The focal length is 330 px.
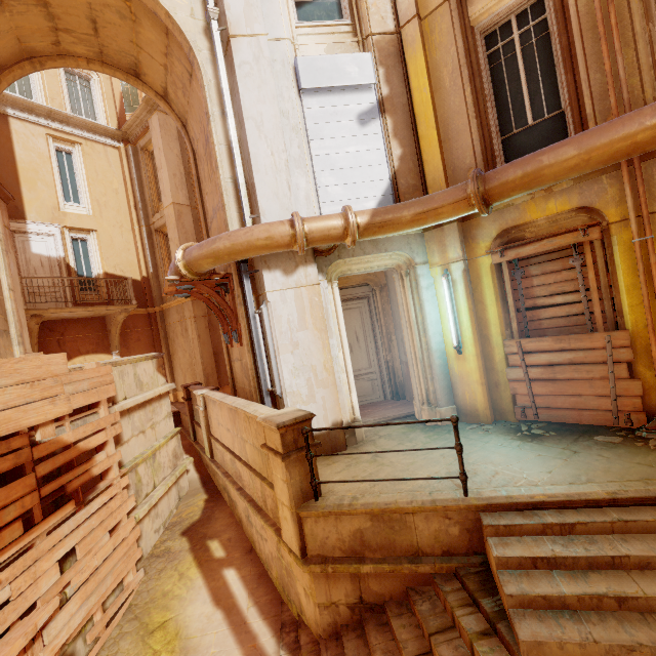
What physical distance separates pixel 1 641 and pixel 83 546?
1285mm

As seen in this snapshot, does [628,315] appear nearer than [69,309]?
Yes

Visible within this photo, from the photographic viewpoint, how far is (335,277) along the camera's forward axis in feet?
21.7

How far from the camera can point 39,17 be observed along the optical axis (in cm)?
642

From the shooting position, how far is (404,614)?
12.8 ft

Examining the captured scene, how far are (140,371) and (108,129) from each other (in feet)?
44.0

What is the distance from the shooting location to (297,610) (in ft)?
16.5

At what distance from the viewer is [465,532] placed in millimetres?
3906

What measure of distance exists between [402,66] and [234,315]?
20.1 ft

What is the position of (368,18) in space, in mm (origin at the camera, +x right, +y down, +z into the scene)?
(806, -6154, 6531)

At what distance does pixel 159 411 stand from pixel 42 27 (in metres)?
8.52

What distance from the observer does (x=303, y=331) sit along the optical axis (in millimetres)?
6043

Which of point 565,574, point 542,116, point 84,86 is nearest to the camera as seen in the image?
point 565,574

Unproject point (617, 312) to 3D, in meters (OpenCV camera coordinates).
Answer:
(4.45, -0.24, 5.04)

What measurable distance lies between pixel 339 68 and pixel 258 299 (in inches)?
187

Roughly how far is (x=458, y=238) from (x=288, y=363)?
3945 mm

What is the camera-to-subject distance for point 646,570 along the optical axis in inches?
120

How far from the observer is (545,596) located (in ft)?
9.78

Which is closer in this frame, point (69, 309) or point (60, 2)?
point (60, 2)

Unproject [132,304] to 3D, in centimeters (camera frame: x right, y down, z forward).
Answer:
(-790, -93, 1327)

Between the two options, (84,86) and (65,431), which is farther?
(84,86)

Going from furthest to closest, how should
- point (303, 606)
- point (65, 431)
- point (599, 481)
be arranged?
point (65, 431) > point (303, 606) > point (599, 481)

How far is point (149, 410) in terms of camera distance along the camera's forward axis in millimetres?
7961
